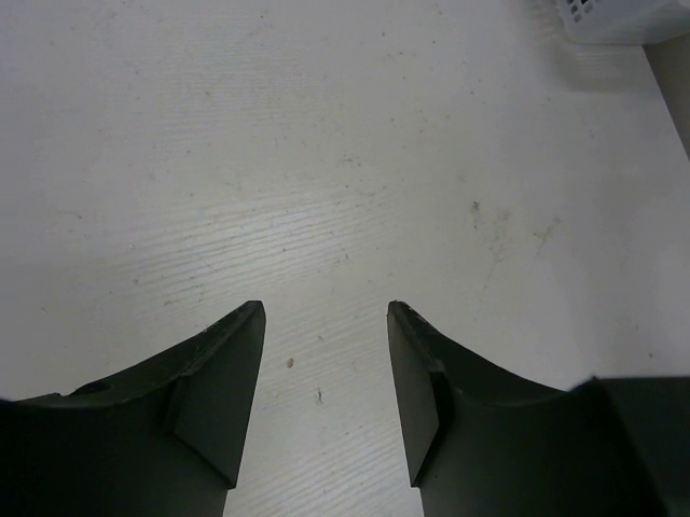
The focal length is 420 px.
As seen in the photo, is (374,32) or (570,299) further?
(570,299)

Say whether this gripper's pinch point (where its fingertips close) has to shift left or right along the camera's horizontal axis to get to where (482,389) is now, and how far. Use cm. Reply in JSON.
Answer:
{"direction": "right", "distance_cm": 2.9}

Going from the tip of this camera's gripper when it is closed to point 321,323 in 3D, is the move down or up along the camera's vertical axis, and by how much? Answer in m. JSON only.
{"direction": "down", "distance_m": 0.021}

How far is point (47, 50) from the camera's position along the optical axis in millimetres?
231

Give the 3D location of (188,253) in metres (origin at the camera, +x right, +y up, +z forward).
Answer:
(-0.085, 0.006, 0.241)

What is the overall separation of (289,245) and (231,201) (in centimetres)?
4.5

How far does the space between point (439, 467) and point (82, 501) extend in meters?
0.059

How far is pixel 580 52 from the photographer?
46.3 centimetres

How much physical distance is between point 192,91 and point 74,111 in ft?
0.221

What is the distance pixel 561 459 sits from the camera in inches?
1.64

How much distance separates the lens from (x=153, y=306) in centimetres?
22.7

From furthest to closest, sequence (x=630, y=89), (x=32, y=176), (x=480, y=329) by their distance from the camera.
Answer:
(x=630, y=89)
(x=480, y=329)
(x=32, y=176)

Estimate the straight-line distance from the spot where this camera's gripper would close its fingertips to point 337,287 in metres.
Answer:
0.128

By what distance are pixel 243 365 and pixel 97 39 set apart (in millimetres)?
231

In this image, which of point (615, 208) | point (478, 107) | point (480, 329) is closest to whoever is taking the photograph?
point (480, 329)

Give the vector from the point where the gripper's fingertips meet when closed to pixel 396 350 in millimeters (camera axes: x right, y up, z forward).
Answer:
(23, -11, -17)

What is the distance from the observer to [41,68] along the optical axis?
228mm

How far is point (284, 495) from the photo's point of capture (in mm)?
237

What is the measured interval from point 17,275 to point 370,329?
0.652 feet

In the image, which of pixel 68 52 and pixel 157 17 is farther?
pixel 157 17

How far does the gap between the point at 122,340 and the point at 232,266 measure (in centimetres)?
7.1

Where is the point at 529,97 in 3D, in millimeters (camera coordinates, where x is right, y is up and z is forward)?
(188, 163, 407)

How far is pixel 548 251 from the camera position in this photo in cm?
37.3

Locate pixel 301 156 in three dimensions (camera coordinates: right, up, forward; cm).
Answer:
(-2.4, 7.3, 28.5)

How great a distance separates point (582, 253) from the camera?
39.3cm

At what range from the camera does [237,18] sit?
0.940 ft

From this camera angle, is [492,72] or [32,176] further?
[492,72]
